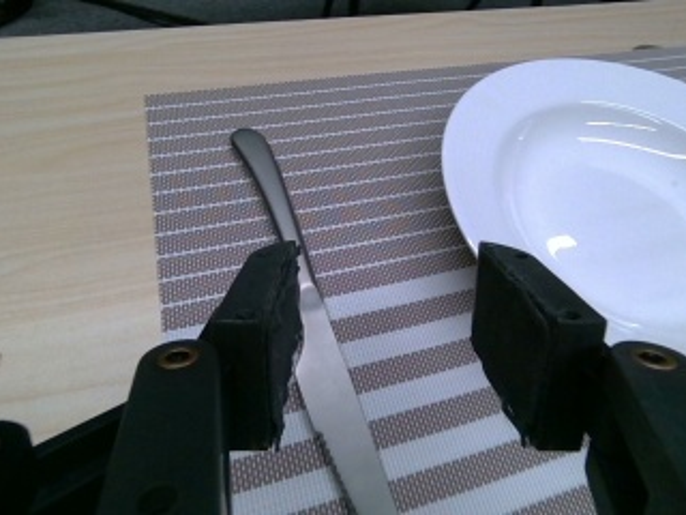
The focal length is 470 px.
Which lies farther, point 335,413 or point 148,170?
point 148,170

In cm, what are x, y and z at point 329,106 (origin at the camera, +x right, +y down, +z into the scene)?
(-0.8, -9.1, 28.0)

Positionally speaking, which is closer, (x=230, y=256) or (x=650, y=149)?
(x=230, y=256)

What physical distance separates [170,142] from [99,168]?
0.038 m

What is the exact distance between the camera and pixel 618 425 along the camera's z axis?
6.6cm

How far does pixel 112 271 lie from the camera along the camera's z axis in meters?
0.206

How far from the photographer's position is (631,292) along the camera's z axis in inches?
8.66

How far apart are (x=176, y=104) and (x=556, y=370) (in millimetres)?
257

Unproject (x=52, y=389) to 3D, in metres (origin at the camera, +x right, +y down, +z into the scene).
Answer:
(-0.110, 0.050, 0.177)

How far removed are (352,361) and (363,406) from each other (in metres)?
0.019

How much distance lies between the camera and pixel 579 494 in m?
0.175

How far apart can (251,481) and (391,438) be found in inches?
2.12

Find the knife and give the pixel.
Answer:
(307, 322)

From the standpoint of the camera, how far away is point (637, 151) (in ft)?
0.881

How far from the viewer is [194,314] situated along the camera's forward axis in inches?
7.83

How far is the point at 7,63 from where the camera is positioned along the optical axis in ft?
0.895

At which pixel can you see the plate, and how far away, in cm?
(646, 183), 26.2 cm

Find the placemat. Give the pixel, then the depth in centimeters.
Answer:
(217, 162), 24.7 centimeters

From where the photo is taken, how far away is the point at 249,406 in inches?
3.05

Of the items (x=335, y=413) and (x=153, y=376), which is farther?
(x=335, y=413)
